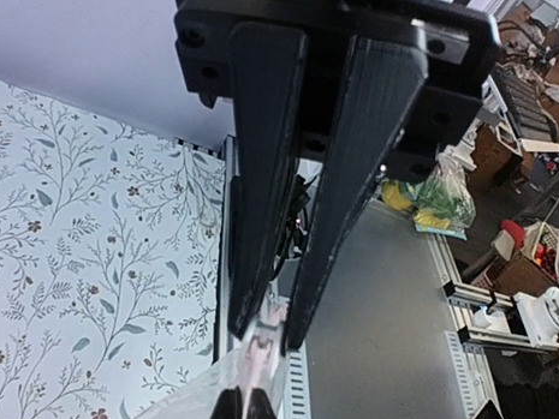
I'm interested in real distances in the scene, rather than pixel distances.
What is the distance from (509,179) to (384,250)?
3.682m

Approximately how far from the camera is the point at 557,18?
1.775 ft

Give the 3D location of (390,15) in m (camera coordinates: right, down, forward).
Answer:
(0.033, -0.056, 0.108)

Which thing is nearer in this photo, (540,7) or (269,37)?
(269,37)

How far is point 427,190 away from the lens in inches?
32.19

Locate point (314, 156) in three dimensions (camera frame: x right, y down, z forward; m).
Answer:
(0.013, -0.019, 0.149)

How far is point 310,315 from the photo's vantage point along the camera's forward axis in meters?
0.096

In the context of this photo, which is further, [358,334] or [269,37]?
[358,334]

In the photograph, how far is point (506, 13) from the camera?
595 millimetres

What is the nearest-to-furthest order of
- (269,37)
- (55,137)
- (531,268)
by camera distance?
(269,37)
(55,137)
(531,268)

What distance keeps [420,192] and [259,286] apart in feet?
2.527

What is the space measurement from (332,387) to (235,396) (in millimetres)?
494

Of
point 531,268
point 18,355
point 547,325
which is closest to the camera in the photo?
point 18,355

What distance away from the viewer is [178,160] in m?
0.669

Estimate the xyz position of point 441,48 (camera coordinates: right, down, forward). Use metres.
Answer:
(0.050, -0.048, 0.112)

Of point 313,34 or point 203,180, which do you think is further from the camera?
point 203,180

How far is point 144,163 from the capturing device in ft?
2.054

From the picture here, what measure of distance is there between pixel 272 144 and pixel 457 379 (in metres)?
0.733

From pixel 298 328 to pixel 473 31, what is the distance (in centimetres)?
9.8

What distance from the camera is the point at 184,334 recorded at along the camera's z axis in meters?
0.476

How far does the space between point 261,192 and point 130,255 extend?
457 mm

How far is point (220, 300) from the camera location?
53.5 centimetres

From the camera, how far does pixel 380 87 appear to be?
96 millimetres
